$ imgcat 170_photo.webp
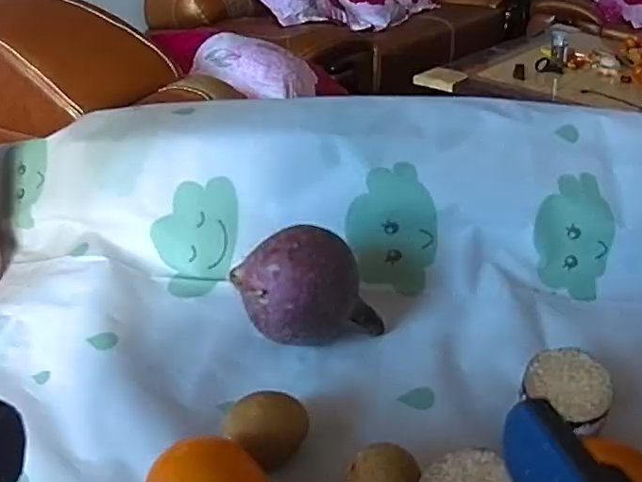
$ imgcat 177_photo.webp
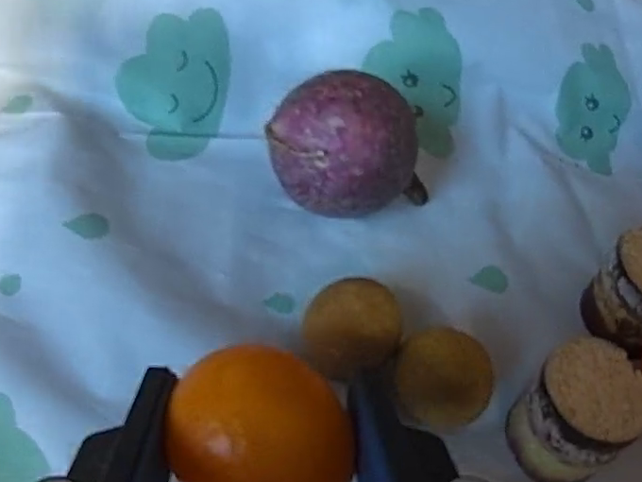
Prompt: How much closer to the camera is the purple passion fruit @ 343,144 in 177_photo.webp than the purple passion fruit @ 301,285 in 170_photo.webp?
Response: 47 millimetres.

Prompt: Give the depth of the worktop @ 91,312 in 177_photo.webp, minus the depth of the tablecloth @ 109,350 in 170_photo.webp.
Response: -77 millimetres.

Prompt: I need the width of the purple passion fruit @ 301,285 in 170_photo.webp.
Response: 46 millimetres.

